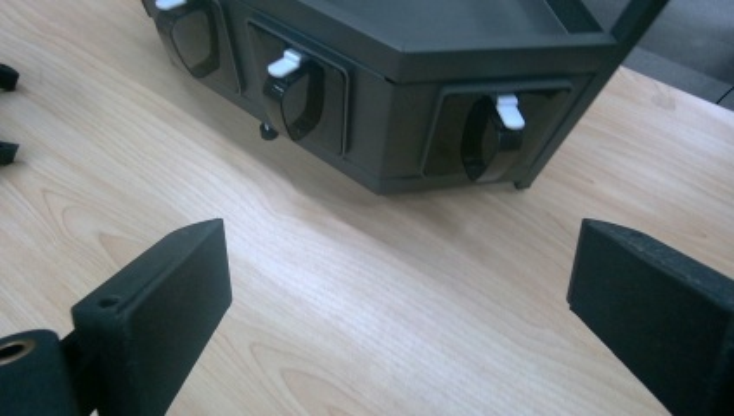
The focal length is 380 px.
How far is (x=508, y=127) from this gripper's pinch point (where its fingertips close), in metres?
0.133

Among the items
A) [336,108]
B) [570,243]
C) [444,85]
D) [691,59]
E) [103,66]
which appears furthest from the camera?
[691,59]

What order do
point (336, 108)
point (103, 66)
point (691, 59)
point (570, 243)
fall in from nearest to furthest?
point (336, 108)
point (570, 243)
point (103, 66)
point (691, 59)

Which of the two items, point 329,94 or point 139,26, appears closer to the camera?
point 329,94

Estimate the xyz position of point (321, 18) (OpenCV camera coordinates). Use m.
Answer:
(-0.024, -0.102, 0.200)

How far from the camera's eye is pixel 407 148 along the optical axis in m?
0.247

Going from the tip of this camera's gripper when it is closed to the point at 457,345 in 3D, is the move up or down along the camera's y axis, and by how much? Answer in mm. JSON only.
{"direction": "down", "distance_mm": 85}

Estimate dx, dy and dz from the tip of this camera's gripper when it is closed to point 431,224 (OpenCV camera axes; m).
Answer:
(0.044, 0.004, 0.190)

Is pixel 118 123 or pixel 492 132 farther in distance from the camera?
pixel 118 123

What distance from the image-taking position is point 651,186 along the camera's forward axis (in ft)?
1.096

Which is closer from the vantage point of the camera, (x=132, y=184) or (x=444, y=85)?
(x=444, y=85)

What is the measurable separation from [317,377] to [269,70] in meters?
0.192

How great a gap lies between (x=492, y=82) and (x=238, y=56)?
7.11 inches

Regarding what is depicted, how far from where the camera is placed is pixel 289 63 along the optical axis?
223 mm

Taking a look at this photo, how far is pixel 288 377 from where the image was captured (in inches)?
9.43

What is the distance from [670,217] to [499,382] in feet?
0.706

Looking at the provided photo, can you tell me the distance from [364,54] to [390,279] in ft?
0.512

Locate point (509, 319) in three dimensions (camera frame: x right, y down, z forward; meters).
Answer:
(0.103, 0.078, 0.266)

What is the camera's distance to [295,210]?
0.994 feet

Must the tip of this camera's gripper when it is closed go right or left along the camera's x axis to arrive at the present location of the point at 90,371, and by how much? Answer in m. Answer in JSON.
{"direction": "left", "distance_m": 0.051}

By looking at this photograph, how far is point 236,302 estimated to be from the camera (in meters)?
0.262

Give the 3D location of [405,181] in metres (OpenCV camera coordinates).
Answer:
(0.030, -0.021, 0.277)

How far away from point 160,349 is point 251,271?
215mm

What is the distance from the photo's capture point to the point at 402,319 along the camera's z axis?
263mm

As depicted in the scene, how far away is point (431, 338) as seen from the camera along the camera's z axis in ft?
0.844

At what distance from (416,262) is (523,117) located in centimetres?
12.6

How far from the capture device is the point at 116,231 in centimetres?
28.6
